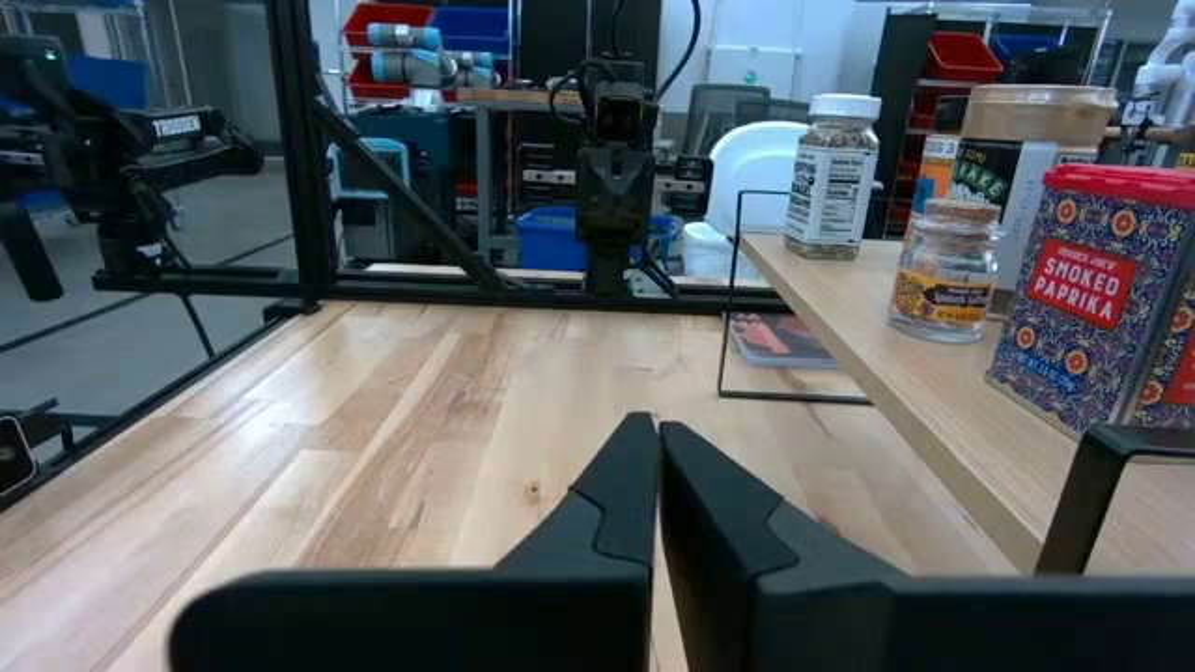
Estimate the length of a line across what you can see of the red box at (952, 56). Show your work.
Actual size ≈ 51.0 cm
Edges: (928, 54), (997, 60)
Size in pixels = √((997 − 928)² + (60 − 54)²) = 69 px
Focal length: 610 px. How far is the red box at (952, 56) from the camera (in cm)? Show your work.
Depth = focal length × actual size / size in pixels = 610 × 51.0 / 69 = 450.9 cm
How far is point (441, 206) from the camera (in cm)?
252.9
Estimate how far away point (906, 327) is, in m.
0.28
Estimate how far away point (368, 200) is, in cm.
256.2
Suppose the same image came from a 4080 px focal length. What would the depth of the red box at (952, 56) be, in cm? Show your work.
Depth = focal length × actual size / size in pixels = 4080 × 51.0 / 69 = 3015.7 cm
